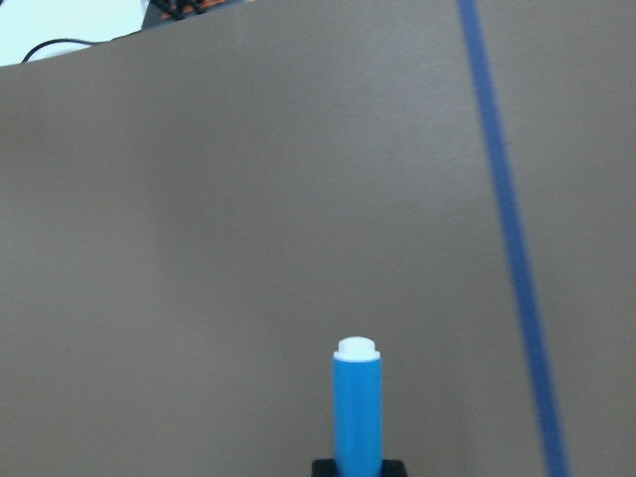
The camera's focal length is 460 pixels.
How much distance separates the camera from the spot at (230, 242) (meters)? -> The spot at (230, 242) sits about 0.280 meters away.
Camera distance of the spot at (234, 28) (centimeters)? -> Looks like 31.3 centimeters.
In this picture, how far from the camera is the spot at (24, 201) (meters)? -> Approximately 0.311 meters.
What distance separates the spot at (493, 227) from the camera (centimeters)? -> The camera is 25.6 centimeters from the spot at (493, 227).
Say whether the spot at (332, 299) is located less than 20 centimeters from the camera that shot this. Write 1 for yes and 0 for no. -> 0
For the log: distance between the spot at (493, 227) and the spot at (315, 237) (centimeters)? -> Just about 10.1 centimeters.
